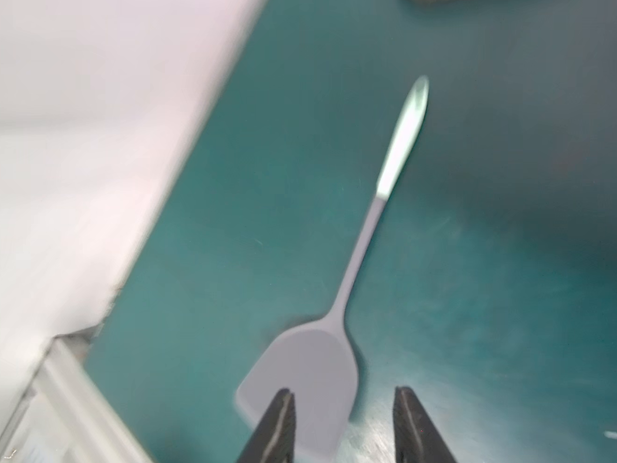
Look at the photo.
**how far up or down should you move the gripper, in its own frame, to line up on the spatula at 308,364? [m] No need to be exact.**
Down 0.14 metres

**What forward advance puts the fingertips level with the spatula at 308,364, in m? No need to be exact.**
0.14 metres

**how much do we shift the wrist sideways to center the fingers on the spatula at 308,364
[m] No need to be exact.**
Left 0.03 metres

